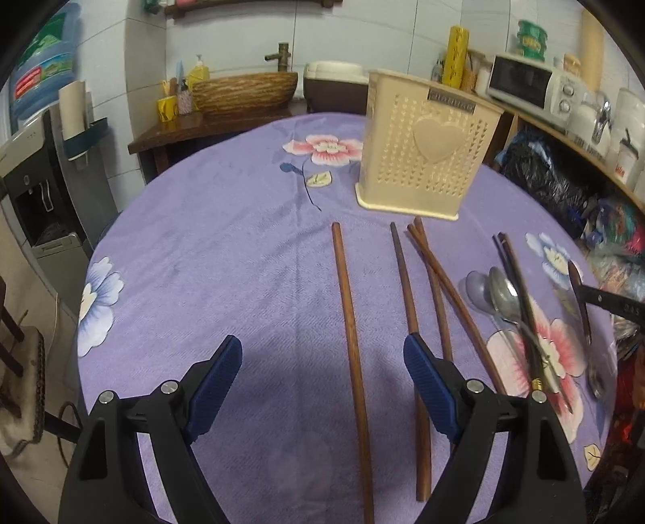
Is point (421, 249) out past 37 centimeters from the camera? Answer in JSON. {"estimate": false}
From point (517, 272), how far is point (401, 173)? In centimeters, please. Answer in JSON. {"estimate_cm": 17.2}
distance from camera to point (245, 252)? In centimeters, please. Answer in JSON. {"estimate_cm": 20.7}
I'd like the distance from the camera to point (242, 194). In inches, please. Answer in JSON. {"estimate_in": 10.7}
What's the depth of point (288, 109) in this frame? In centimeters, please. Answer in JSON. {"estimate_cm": 70.3}
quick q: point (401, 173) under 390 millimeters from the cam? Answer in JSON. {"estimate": true}
